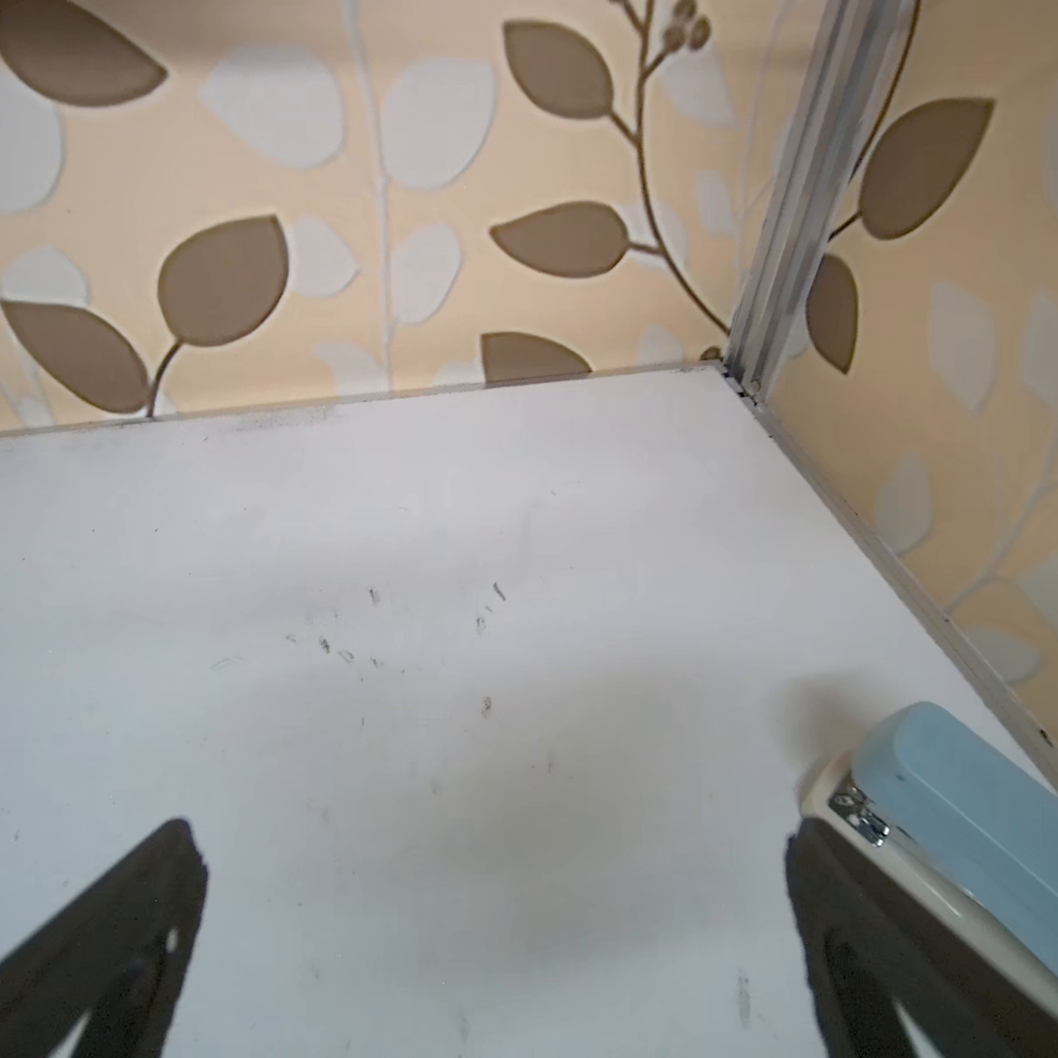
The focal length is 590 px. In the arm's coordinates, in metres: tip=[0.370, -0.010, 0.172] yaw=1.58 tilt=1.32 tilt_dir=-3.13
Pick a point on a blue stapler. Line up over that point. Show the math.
Blue stapler: pixel (1050, 854)
Where the gripper would land: below the picture
Error right in the picture ≈ 0.177 m
Error up in the picture ≈ 0.040 m
Picture right, in the arm's axes = (cos(yaw), sin(yaw)) = (cos(1.58), sin(1.58)) = (-0.009, 1.000)
Picture up, in the arm's axes = (-sin(yaw), cos(yaw)) = (-1.000, -0.009)
Move = error right × picture right + error up × picture up = 0.177 × (-0.009, 1.000) + 0.040 × (-1.000, -0.009) = (-0.042, 0.177) m
Goal = tip + move = (0.370, -0.010) + (-0.042, 0.177) = (0.328, 0.167) m
Distance to move = √((-0.042)² + 0.177²) = 0.182 m
Lined up already (within 0.02 m)? 0.182 ≥ 0.02, so no
